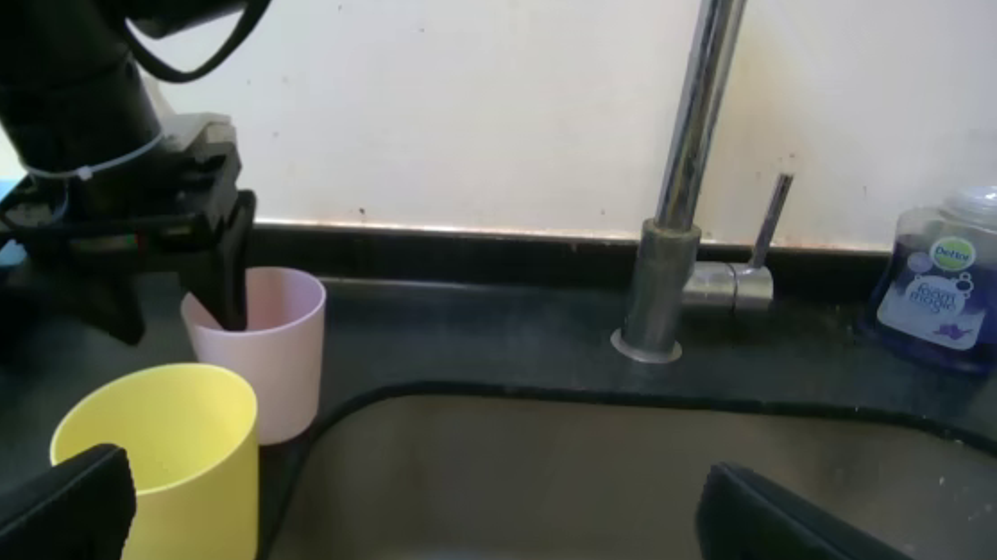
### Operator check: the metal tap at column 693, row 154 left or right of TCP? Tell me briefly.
Should be right.

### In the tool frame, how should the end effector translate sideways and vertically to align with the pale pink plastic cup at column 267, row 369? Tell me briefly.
It's 0.081m to the left and 0.105m down.

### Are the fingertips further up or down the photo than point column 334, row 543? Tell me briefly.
The fingertips are further up in the photo.

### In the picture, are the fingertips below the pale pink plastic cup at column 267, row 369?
Yes.

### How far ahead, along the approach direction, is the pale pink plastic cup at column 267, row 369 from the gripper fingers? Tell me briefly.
It's 0.167m.

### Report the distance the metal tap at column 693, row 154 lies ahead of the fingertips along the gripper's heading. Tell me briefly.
0.277m forward.

